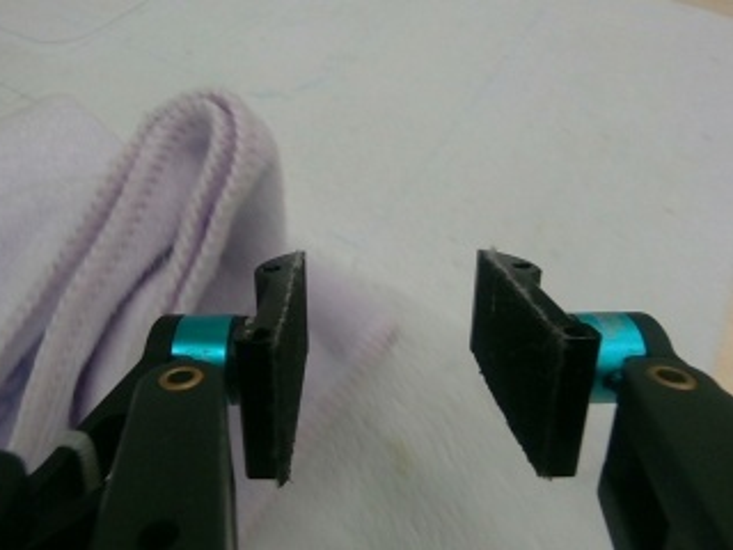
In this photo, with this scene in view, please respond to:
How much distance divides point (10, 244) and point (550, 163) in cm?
21.3

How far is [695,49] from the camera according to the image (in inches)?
10.60

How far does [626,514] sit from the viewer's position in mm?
71

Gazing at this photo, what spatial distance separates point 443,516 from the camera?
139mm

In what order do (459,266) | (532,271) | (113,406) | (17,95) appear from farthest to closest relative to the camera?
(17,95) → (459,266) → (532,271) → (113,406)

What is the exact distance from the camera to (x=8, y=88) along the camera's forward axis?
0.794ft

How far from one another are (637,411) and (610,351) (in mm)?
14

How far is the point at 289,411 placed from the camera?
0.08 meters

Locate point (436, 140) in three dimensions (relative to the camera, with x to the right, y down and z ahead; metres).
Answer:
(0.031, -0.060, 0.224)

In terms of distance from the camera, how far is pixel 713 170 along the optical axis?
0.22 metres

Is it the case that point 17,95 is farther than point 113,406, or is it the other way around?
point 17,95

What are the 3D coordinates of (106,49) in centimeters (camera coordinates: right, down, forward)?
(-14.1, -12.3, 26.1)

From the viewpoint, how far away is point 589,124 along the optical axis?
0.23 m

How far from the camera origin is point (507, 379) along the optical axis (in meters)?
0.09

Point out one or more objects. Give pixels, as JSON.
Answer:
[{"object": "doubled hem", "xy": [200, 182]}]

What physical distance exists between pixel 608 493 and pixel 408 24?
0.875ft

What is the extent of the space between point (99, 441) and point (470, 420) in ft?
0.38

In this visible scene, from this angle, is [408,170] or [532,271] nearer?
[532,271]
